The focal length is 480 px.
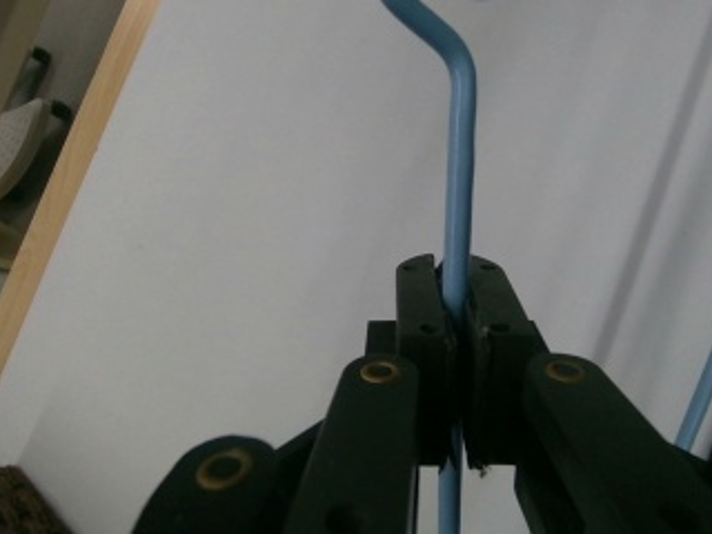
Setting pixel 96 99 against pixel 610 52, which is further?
pixel 96 99

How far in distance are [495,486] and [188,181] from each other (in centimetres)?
24.9

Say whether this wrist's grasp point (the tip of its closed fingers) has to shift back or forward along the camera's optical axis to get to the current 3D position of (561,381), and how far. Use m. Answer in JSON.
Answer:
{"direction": "back", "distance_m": 0.045}

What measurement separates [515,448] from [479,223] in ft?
0.452

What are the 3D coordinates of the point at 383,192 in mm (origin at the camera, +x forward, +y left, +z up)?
(234, -14, 36)

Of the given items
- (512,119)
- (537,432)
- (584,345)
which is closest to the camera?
(537,432)

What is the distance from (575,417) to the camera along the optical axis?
60 mm

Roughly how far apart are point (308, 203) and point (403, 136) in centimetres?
6.2

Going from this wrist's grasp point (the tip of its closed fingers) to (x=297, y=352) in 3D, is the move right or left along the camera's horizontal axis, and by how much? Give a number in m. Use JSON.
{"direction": "left", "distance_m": 0.048}

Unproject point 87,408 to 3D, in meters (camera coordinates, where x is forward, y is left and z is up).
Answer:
(0.321, 0.170, -0.090)

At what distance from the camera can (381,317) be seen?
0.726 ft

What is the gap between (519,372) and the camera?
0.076 metres

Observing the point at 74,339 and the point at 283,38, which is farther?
the point at 74,339

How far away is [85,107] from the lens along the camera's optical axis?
44.6 cm

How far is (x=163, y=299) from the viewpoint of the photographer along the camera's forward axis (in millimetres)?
304

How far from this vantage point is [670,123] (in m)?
0.171

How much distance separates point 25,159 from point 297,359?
1.684 m

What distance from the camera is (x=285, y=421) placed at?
0.781 feet

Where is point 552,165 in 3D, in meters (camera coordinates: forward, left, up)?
(0.192, -0.081, 0.042)

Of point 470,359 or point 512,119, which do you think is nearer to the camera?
point 470,359

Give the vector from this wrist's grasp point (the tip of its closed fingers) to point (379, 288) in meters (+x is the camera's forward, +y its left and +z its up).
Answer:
(0.113, 0.008, -0.002)

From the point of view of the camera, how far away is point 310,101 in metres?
0.272

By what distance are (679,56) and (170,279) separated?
284 mm

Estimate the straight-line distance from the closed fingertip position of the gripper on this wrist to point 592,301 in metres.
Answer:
0.093

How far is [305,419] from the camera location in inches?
9.14

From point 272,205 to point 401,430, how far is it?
224 mm

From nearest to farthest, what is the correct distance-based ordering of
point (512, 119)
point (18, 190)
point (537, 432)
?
point (537, 432), point (512, 119), point (18, 190)
